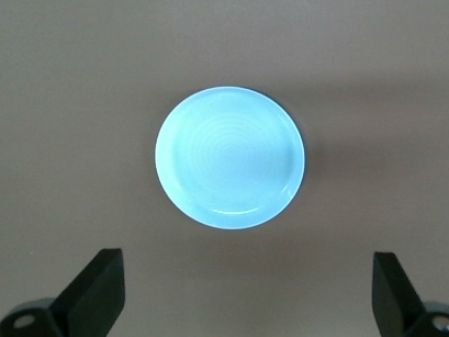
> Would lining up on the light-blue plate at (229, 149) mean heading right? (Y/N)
N.
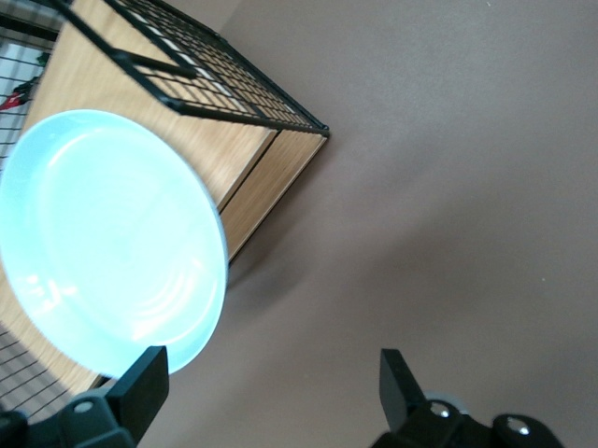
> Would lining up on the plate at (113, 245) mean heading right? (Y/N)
N.
